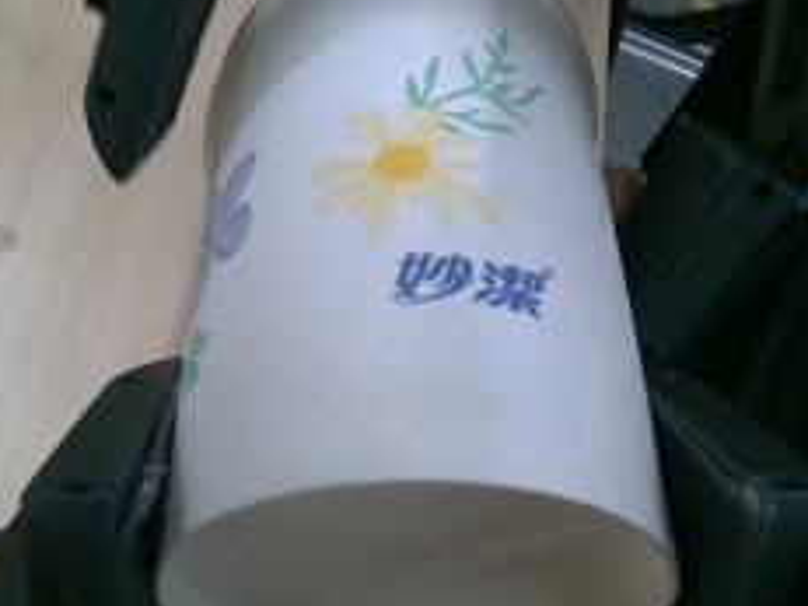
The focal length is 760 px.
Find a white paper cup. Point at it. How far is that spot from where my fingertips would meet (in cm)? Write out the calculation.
Where the fingertips would meet: at (390, 415), depth ≈ 11.4 cm
White paper cup: at (414, 555), depth ≈ 6.6 cm
Ahead = object depth - fingertip depth = 6.6 - 11.4 = -4.8 cm
Right of the fingertips ≈ -0.2 cm
Down from the fingertips ≈ 0.9 cm
Straight-line distance = √(ahead² + right² + down²) = √((-4.8)² + (-0.2)² + 0.9²) = 4.9 cm
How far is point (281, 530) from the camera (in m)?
0.063
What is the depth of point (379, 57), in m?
0.084
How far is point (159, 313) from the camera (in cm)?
17.3
